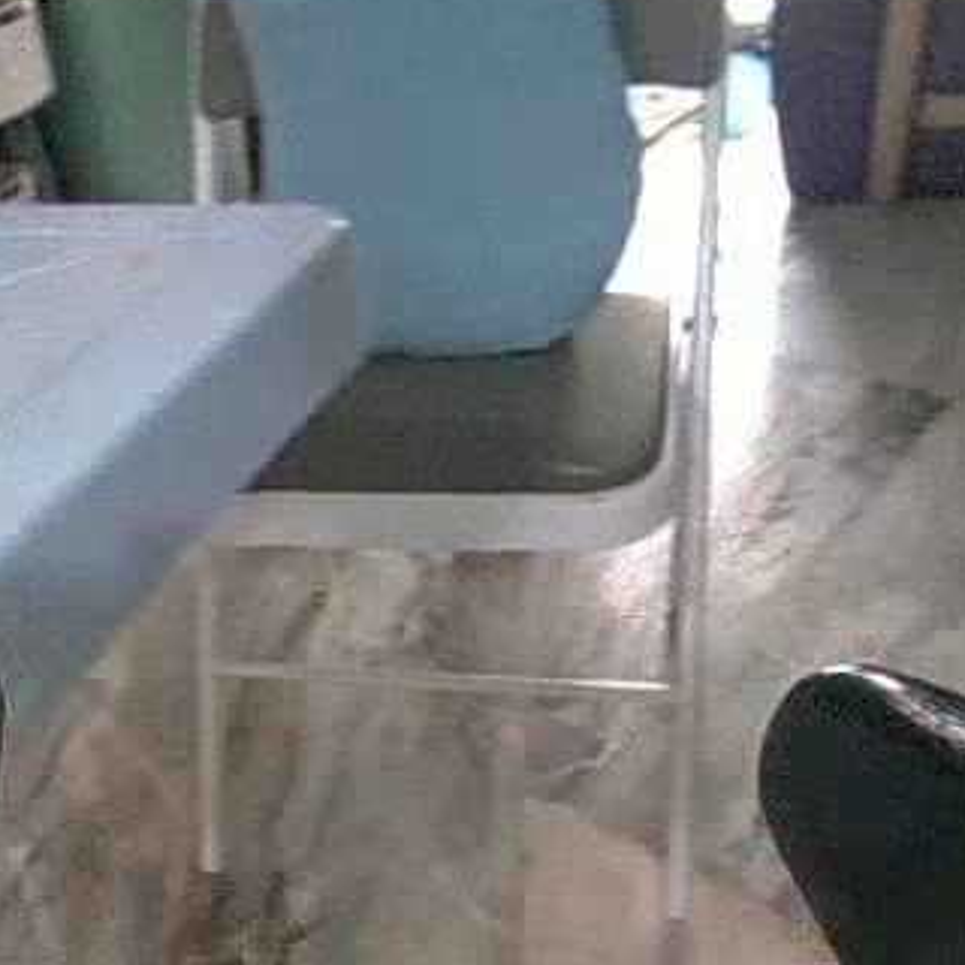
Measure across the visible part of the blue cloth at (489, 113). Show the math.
Actual size ≈ 26.7 cm
Opposite edges: (263, 141), (623, 98)
Apparent size = √((623 − 263)² + (141 − 98)²) = 363 px
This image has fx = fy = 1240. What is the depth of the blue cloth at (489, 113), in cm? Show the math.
Depth = focal length × actual size ÷ apparent size = 1240 × 26.7 ÷ 363 = 91.2 cm
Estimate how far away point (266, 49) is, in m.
0.917
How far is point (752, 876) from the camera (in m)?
1.048
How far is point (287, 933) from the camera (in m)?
1.069
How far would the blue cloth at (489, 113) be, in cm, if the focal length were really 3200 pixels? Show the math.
Depth = focal length × actual size ÷ apparent size = 3200 × 26.7 ÷ 363 = 235.4 cm
